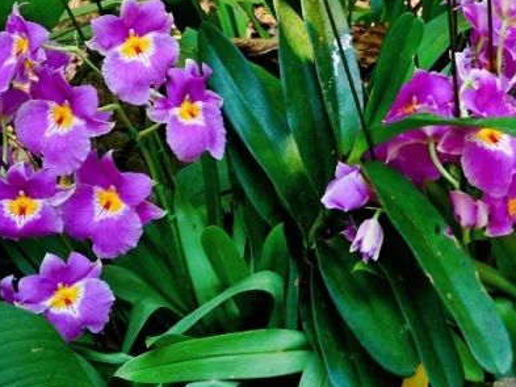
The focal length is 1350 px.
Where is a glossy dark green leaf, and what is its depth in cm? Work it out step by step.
Pixel: (444, 268)
Edge pixels: (378, 163), (506, 370)
Apparent span = sqrt((506 - 378)^2 + (370 - 163)^2) = 243 px
Real span: about 15.1 cm
Depth = focal length * real span / apparent span = 1350 * 15.1 / 243 = 83.9 cm
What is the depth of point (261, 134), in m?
0.956
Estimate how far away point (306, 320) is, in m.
0.905
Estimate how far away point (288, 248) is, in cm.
93.9
